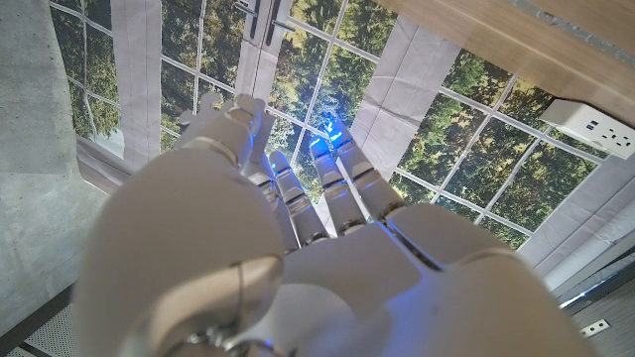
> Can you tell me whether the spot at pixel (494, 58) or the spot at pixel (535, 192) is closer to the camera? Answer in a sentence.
The closer one is the spot at pixel (494, 58).
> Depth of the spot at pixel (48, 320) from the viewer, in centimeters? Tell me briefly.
Close to 105.2 centimeters.
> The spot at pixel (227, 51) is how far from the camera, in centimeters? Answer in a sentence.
I'd estimate 57.5 centimeters.
